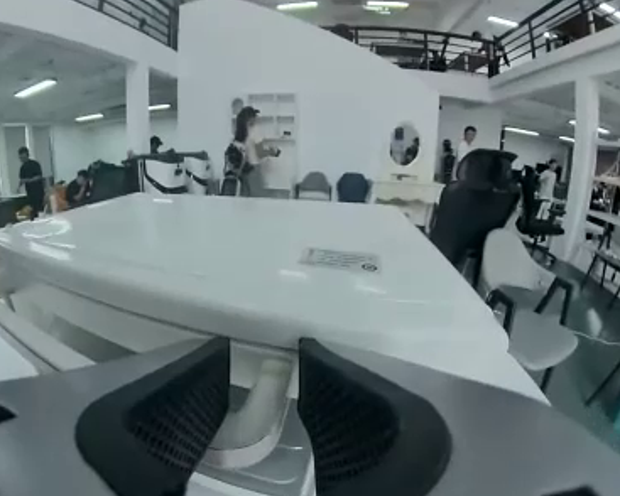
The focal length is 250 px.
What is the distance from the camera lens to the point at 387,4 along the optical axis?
4271 mm

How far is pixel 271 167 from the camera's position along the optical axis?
3.395 m

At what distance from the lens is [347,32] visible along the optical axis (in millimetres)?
3874

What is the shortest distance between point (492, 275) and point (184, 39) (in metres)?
4.380

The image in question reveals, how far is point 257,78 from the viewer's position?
9.688ft

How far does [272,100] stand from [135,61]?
6.204ft

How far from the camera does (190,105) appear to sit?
3.021 m

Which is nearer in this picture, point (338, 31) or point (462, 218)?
point (462, 218)

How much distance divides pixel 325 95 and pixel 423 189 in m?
1.846

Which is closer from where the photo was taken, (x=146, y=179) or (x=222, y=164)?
(x=146, y=179)

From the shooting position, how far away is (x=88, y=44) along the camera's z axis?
1.501 m

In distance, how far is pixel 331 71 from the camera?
2999mm

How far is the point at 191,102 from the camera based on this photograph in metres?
3.009

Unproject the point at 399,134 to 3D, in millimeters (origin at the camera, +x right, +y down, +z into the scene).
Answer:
(1303, -1562, 3353)

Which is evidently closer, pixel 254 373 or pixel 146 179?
pixel 254 373

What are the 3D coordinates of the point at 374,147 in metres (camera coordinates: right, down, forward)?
(0.931, -1.381, 3.410)

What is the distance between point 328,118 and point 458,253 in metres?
2.773

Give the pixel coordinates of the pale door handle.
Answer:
(255, 407)
